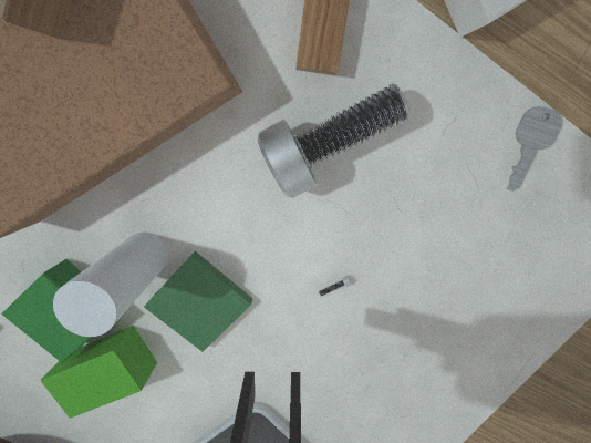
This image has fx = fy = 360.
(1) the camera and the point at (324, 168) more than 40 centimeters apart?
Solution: no
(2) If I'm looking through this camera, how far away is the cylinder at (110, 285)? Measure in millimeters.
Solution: 160 millimeters
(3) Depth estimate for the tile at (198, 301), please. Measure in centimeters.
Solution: 22.2 centimeters
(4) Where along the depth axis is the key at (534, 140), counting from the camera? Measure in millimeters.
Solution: 199 millimeters
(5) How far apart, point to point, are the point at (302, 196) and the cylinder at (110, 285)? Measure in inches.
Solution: 4.3 inches
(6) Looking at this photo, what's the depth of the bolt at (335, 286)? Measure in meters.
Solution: 0.223 meters
